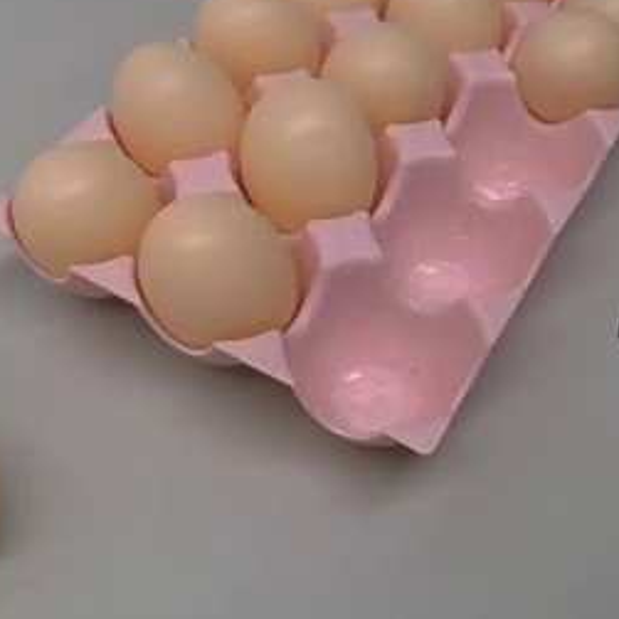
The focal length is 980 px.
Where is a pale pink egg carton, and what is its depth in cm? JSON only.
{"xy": [418, 279], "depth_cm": 27.7}
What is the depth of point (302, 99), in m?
0.267
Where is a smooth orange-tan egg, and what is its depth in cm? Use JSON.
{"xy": [220, 272], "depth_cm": 23.2}
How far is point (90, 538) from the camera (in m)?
0.226
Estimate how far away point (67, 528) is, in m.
0.227
